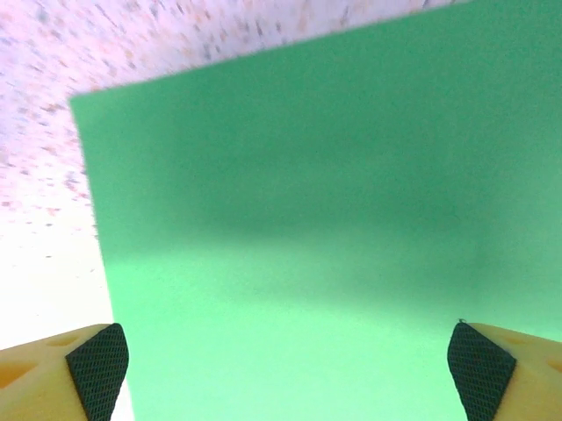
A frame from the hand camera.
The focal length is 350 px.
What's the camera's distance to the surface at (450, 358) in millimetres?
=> About 94 millimetres
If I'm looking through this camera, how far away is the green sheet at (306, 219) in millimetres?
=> About 129 millimetres
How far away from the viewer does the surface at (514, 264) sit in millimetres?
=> About 115 millimetres
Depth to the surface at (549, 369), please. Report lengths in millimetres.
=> About 67 millimetres
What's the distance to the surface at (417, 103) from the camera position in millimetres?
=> About 117 millimetres
